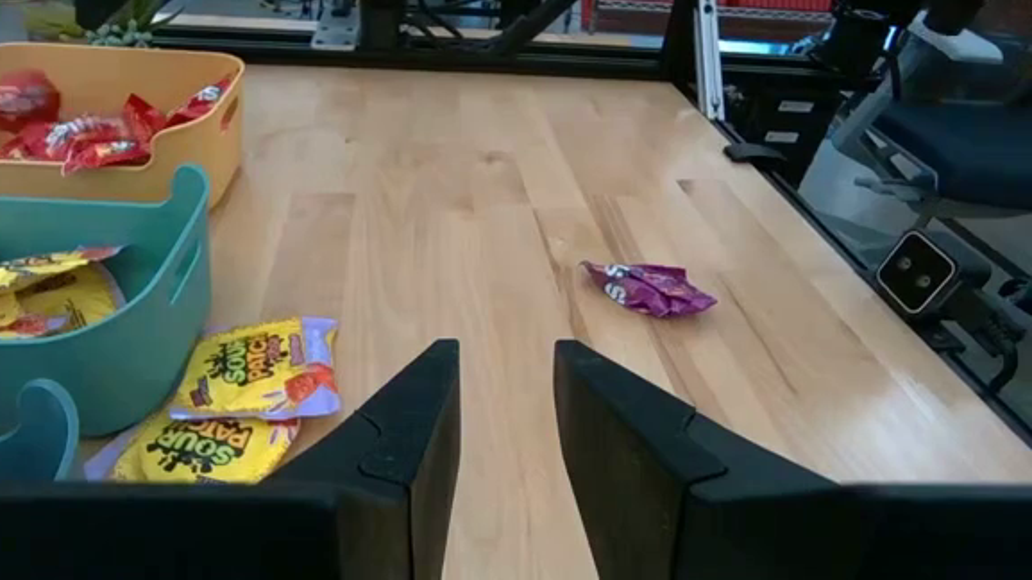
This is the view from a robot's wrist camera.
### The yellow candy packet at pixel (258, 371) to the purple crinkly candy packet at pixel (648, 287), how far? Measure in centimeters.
The distance from the yellow candy packet at pixel (258, 371) to the purple crinkly candy packet at pixel (648, 287) is 23.9 centimeters.

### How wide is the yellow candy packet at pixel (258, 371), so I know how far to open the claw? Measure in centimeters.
The breadth of the yellow candy packet at pixel (258, 371) is about 7.1 centimeters.

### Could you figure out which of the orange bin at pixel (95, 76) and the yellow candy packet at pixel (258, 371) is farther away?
Of the orange bin at pixel (95, 76) and the yellow candy packet at pixel (258, 371), the one sitting further away is the orange bin.

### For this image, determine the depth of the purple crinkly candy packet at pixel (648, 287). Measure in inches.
The purple crinkly candy packet at pixel (648, 287) is at a depth of 14.6 inches.

